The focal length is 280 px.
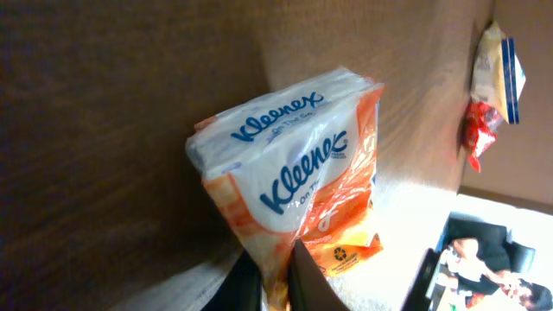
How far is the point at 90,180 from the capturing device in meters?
0.06

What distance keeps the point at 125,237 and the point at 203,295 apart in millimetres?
38

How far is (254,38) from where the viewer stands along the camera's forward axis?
0.09 m

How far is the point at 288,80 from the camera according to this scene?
10.5 centimetres

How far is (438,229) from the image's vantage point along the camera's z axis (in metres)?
0.52

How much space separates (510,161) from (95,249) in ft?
2.73

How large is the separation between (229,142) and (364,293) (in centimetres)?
21.4

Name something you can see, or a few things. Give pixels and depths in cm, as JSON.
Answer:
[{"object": "small crinkled packet", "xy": [492, 86], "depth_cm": 44.6}, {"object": "Kleenex tissue pack", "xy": [297, 173], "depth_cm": 7.9}, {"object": "brown wooden table", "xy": [113, 130], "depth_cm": 6.2}]

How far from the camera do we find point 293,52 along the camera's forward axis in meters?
0.10

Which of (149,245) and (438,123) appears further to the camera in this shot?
(438,123)

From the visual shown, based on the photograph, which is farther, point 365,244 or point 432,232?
point 432,232

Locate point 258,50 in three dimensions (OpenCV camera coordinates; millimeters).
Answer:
(-6, -34, 91)

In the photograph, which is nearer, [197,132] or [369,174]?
[197,132]

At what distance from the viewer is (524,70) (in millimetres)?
572

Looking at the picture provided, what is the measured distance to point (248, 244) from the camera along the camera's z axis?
7.3 cm

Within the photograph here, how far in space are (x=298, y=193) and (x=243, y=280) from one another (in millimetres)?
27

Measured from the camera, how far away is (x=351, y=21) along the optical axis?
132mm

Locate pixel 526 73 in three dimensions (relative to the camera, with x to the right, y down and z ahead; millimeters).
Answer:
(515, -169, 574)
